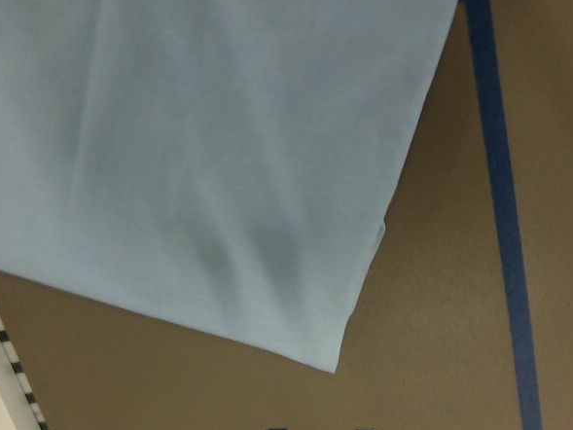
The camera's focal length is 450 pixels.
Can you tell how far the spot at pixel <181, 309> is from the camera?
=> 0.197 m.
Estimate the camera's range to the spot at pixel <32, 96>.
=> 0.177 m.
The spot at pixel <77, 210>: less than 0.1 m from camera? (yes/no)
=> No.
Say the depth of the spot at pixel <79, 210>.
=> 0.188 m.
Estimate depth: the spot at pixel <140, 297>.
=> 0.197 m.
Compute the depth of the spot at pixel <180, 267> in camera coordinates.
=> 0.192 m.
